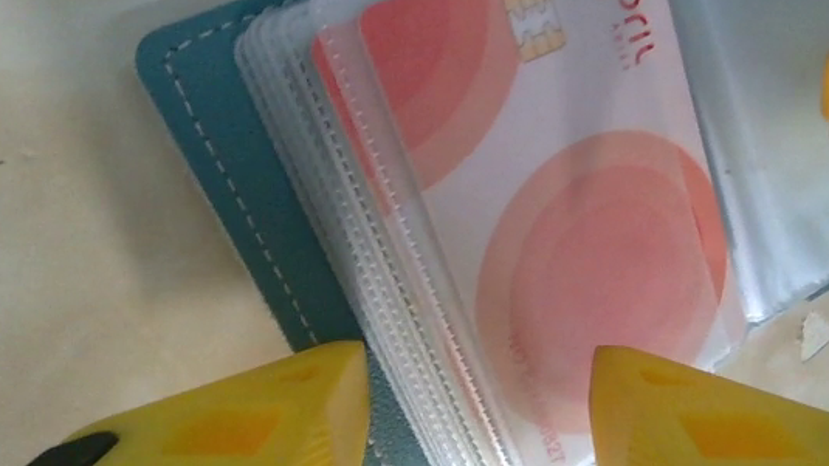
Along the tool's pointing axis, how far past the tip is the pinkish credit card at (563,195)? Answer in a sentence.
The along-axis distance from the fingertips to the pinkish credit card at (563,195) works out to 0.018 metres.
how far is the blue-grey cover at (208,132) in front of gripper along the direction its pointing
Answer in a sentence.
Along the tool axis, the blue-grey cover at (208,132) sits beyond the tool tip by 0.007 metres.
how do i move the hand so it points straight at the pinkish credit card at (563,195), left/right and up/down
Answer in a sentence.
For a straight-on approach to the pinkish credit card at (563,195), shift the end effector 0.014 metres right and 0.021 metres up.
